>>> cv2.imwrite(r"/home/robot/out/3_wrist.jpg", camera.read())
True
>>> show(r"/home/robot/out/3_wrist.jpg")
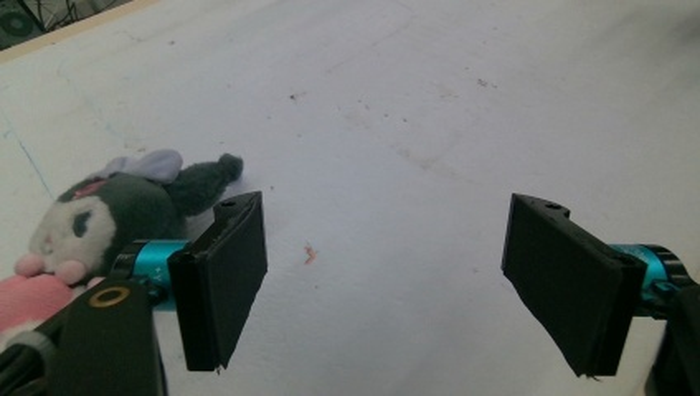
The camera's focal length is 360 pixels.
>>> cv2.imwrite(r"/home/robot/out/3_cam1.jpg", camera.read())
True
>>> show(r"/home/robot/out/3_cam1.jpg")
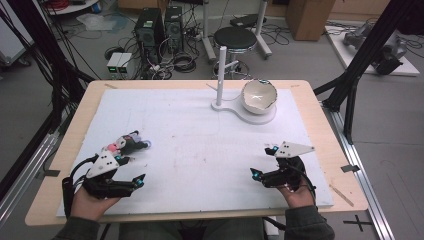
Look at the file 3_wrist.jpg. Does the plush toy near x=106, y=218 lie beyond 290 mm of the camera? no
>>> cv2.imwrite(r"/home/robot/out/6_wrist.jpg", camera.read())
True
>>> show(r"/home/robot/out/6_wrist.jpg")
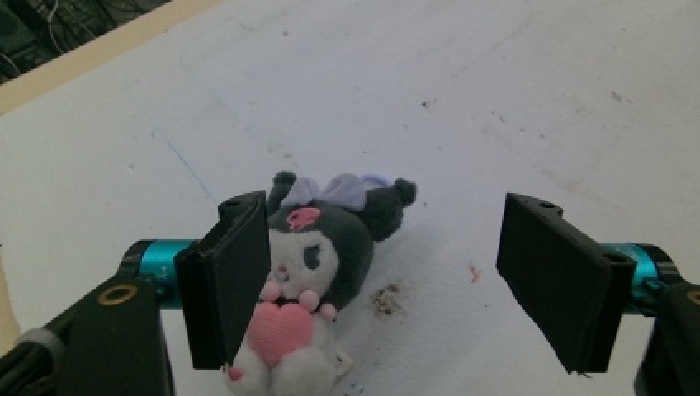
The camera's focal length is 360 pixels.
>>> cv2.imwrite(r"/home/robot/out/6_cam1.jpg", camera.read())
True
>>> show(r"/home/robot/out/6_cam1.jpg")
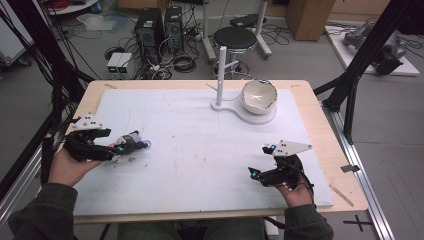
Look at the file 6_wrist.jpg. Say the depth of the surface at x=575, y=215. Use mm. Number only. 229
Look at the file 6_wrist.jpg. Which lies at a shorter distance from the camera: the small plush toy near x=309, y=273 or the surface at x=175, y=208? small plush toy near x=309, y=273
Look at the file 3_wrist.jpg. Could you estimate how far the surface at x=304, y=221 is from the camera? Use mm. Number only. 208
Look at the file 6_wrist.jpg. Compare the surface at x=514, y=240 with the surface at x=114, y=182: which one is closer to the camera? surface at x=514, y=240
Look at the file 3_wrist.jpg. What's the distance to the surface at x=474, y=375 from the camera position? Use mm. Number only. 155
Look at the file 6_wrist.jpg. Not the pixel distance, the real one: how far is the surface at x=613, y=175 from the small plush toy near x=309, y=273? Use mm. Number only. 216
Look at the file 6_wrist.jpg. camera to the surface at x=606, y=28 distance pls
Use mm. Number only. 310
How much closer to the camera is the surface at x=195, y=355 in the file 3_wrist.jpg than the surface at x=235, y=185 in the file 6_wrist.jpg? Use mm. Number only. 186
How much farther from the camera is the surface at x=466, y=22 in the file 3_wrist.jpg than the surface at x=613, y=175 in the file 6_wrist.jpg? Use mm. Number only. 87
